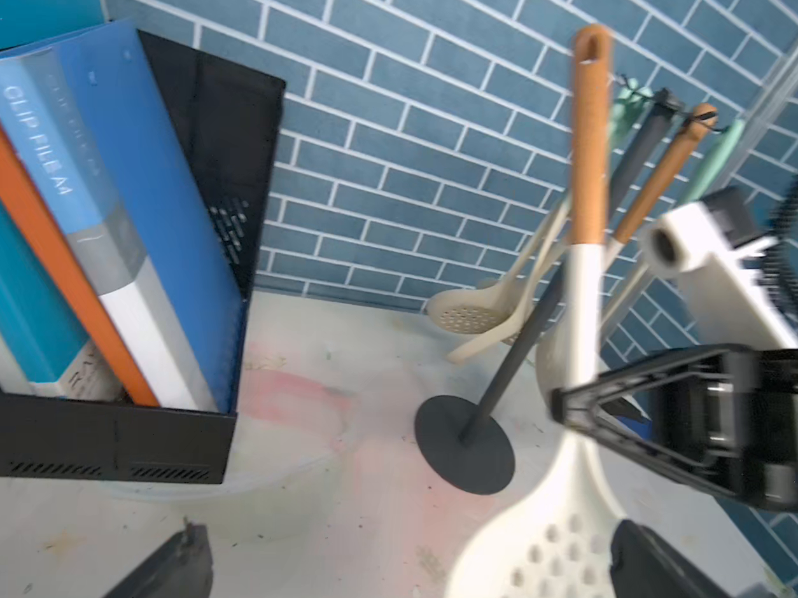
Prompt: What is the projected distance from the fingertips to the handle at (595, 101) along the approach direction (m)? Round it. Answer in a sentence.
Response: Along where the gripper points, the separation between its tips and the handle at (595, 101) is 0.14m.

Prompt: sideways offset the handle at (595, 101) vs gripper
In m, please. Round it. Answer in a sentence.
Response: The horizontal offset in the image from the tool tip to the handle at (595, 101) is 0.08m to the right.

Prompt: In the image seen by the wrist camera, must the arm shift upward or downward to aim at the handle at (595, 101)? Answer in a sentence.
Response: Judging by the wrist camera, the tool tip reaches alignment with the handle at (595, 101) by moving up.

